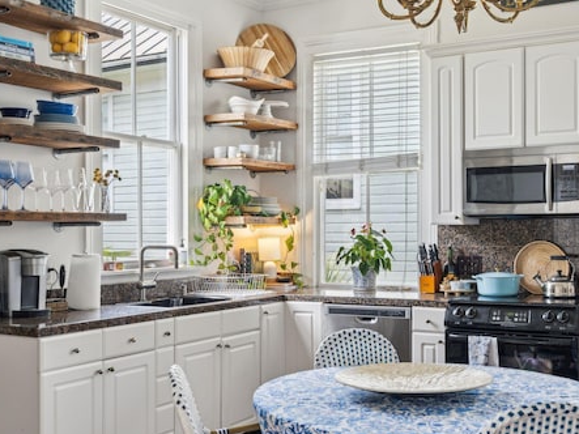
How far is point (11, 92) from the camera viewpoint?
13.4 ft

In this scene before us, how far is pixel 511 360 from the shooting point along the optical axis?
14.1ft

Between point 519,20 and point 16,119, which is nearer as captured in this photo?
point 16,119

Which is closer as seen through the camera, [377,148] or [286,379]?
[286,379]

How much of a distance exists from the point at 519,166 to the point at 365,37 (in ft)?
5.28

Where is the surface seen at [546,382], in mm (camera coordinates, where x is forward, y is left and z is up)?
(2891, -948, -609)

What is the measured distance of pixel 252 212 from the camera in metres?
5.39

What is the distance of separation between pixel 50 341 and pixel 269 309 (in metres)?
1.77

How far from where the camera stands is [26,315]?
3840 mm

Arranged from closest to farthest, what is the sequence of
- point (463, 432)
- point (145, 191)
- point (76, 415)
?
point (463, 432) → point (76, 415) → point (145, 191)

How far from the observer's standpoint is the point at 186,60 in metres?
5.31

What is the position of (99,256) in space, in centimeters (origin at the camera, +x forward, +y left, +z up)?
(427, 101, -21)

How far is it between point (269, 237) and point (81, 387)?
2430 millimetres

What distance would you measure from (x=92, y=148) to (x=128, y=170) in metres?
0.66

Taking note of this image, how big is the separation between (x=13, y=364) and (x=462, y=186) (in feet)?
9.10

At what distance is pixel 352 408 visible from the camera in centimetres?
253

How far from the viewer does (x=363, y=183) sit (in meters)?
5.69

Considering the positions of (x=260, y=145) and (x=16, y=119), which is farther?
(x=260, y=145)

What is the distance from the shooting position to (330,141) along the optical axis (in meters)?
5.82

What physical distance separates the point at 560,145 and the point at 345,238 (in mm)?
1769

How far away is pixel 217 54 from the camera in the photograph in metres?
5.60

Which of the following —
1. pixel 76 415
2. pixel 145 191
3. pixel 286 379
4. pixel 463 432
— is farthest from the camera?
pixel 145 191

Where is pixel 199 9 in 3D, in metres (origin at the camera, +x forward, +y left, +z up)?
(5.45, 0.61, 1.41)
